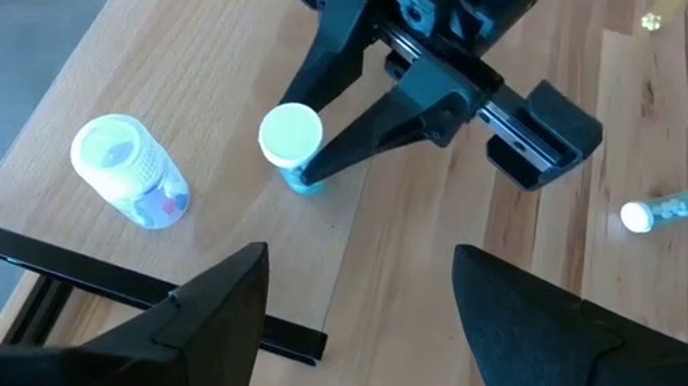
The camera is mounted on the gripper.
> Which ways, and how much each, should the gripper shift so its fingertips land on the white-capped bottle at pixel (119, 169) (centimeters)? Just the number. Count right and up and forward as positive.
-9.0, 0.7, 5.7
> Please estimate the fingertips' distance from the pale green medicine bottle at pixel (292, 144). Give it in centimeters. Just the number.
8.7
